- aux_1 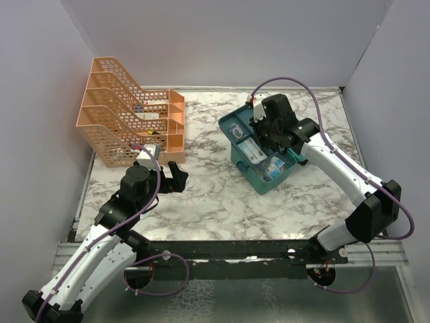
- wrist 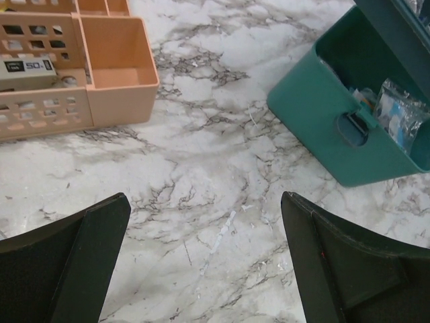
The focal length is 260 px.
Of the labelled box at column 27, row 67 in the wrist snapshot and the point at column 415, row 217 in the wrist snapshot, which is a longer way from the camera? point at column 415, row 217 in the wrist snapshot
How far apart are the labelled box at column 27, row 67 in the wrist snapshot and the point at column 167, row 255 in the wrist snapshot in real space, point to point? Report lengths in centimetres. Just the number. 25.2
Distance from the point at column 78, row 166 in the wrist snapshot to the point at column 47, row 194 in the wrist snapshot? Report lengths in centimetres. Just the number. 4.2
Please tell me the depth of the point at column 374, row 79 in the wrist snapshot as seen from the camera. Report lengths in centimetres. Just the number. 42.8
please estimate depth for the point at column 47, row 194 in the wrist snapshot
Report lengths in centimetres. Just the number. 28.3
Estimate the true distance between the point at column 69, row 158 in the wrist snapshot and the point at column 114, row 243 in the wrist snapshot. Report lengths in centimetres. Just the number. 21.5
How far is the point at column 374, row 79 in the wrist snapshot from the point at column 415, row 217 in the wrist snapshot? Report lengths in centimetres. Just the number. 25.8
